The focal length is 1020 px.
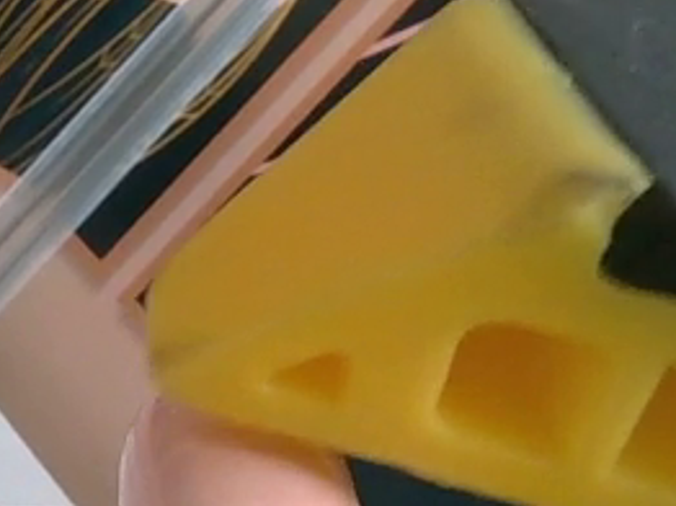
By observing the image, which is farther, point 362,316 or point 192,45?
point 192,45

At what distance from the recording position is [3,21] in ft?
2.104

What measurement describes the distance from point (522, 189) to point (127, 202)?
2.402ft

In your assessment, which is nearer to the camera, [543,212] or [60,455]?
[543,212]

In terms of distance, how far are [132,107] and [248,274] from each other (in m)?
0.712

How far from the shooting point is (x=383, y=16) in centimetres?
75.7

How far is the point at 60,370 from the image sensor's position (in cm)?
76.0

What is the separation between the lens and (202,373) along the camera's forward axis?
0.075 meters

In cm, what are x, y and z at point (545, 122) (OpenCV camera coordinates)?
(1.4, -0.8, 7.0)

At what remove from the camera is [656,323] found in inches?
2.54

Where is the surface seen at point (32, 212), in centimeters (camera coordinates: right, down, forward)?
(-23.3, -3.0, 76.6)

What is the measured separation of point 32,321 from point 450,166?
747 millimetres

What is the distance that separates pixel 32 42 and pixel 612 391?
2.170 ft

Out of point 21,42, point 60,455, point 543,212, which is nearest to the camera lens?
point 543,212

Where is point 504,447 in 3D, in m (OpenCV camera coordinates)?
(0.012, 0.014, 0.073)

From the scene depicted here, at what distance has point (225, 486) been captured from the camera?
0.077 m

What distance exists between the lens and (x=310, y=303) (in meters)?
0.071

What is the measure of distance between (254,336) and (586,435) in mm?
24

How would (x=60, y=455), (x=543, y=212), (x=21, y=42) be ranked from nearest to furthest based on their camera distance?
(x=543, y=212)
(x=21, y=42)
(x=60, y=455)

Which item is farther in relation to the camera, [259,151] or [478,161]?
[259,151]

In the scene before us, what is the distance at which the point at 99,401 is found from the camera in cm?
74.5

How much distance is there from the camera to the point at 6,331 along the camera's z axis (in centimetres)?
77.9
